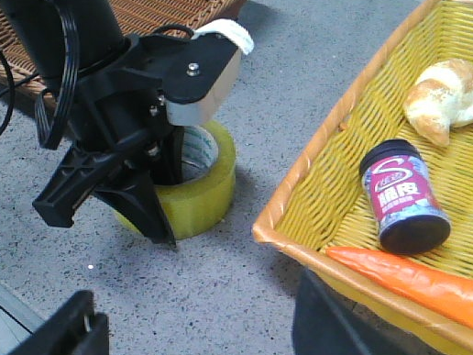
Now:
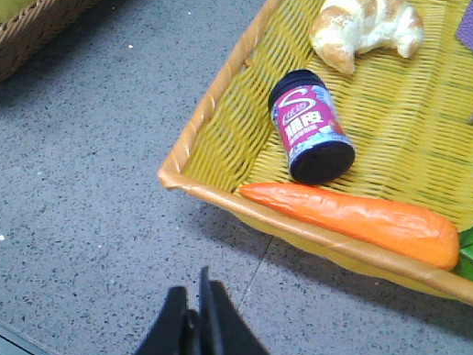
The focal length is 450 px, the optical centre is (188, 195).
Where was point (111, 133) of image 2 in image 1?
hidden
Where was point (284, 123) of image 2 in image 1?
[377, 190]
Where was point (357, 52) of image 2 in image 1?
[452, 126]
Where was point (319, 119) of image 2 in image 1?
[416, 191]
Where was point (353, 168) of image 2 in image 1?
[445, 243]
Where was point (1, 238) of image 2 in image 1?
[90, 267]
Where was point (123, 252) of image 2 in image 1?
[203, 297]
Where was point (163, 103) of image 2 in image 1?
[251, 154]
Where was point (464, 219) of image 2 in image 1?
out of view
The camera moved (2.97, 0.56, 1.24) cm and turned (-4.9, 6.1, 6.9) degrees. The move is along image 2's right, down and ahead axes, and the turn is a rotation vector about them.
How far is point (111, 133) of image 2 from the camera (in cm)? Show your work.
Match in image 1: hidden, so can't triangulate
Depth by eye ≈ 39.6 cm
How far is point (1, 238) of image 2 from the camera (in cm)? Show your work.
Match in image 1: (90, 267)
Lens distortion: small
Corrected for the turn = (90, 267) rotated by (4.9, -6.1, -6.9) degrees = (47, 244)
Shift in x = 47 - 1 = 46 px
Pixels from centre = 47 - 188 = -141 px
Depth = (focal length · move right - pixels from centre · move ahead) / shift = (450 · 2.97 - (-141) · 1.24) / 46 = (1336.5 - (-174.84)) / 46 = 1511.34 / 46 = 32.9 cm
